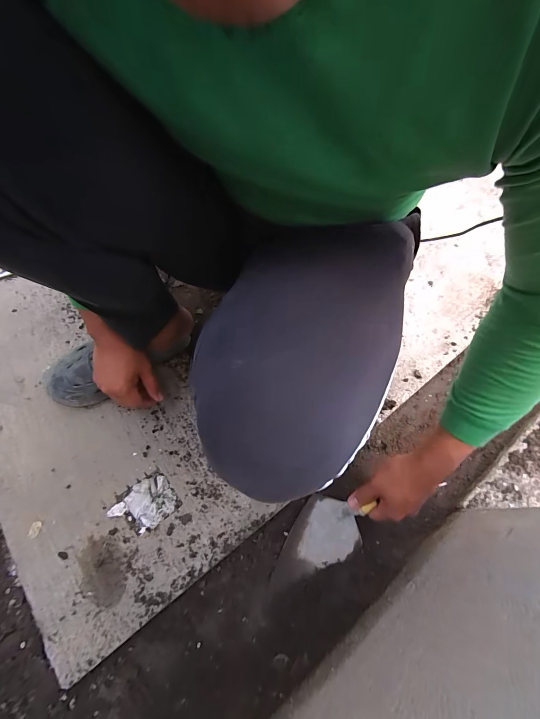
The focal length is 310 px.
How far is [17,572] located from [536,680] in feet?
2.07

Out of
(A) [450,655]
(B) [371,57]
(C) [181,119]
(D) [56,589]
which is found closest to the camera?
(B) [371,57]

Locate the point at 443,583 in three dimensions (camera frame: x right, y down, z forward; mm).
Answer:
(224, 289, 400)

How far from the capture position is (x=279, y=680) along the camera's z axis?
433 millimetres

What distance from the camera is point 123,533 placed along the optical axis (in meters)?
0.50

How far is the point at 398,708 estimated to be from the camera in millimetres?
289

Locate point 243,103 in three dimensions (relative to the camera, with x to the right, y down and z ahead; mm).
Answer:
(-17, -165, 199)

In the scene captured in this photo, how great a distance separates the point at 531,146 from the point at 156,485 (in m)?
0.60

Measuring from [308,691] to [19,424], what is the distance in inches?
24.29

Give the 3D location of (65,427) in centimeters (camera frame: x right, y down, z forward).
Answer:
(-37.3, 12.5, 56.4)

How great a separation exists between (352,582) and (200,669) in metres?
0.25

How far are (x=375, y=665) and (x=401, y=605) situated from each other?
86 millimetres

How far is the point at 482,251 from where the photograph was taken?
2.801 feet

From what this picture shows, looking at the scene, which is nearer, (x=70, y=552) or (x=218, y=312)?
(x=218, y=312)

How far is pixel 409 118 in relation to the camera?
6.84 inches

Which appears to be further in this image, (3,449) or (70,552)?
(3,449)

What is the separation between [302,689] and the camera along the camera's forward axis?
1.389 ft

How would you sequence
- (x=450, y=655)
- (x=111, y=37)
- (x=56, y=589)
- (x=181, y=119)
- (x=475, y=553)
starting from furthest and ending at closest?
1. (x=56, y=589)
2. (x=475, y=553)
3. (x=450, y=655)
4. (x=181, y=119)
5. (x=111, y=37)

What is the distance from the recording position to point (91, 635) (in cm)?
43.6

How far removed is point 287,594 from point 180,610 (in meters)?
0.17

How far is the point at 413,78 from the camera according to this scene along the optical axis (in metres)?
0.16

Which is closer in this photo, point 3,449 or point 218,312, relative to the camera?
point 218,312

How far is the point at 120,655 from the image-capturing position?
0.44 m
